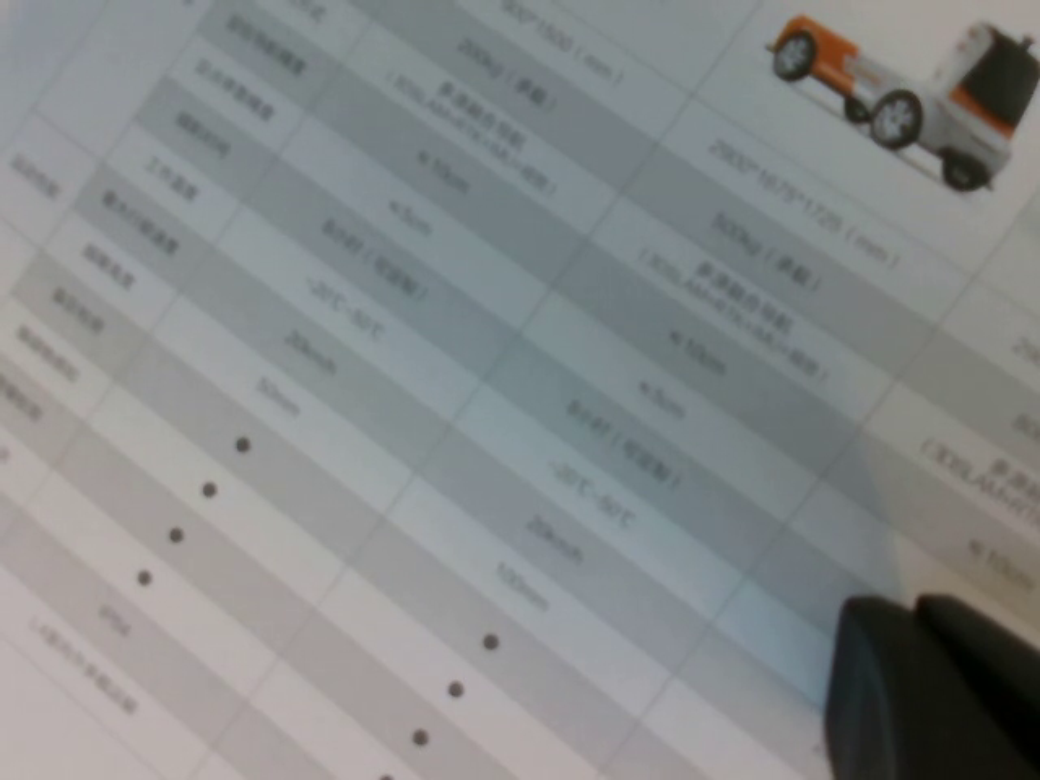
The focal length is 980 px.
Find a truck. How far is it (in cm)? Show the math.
Location: (962, 114)
Opposite edges: (778, 34), (1019, 124)
Span in the image = √((1019 − 778)² + (124 − 34)²) = 257 px
Real span ≈ 3.3 cm
Distance from the camera = focal length × real span ÷ span in the image = 980 × 3.3 ÷ 257 = 12.6 cm
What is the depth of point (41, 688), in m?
0.142
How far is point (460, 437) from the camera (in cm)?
13.4
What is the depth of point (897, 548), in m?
0.125
